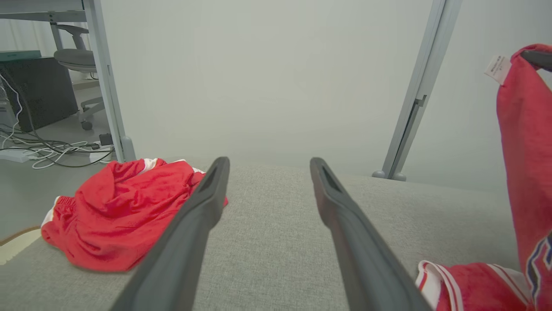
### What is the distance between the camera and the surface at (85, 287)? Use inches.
7.8

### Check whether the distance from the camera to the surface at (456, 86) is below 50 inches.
yes

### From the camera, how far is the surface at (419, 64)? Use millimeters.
568

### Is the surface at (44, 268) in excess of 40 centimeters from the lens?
no

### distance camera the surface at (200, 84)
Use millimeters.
688

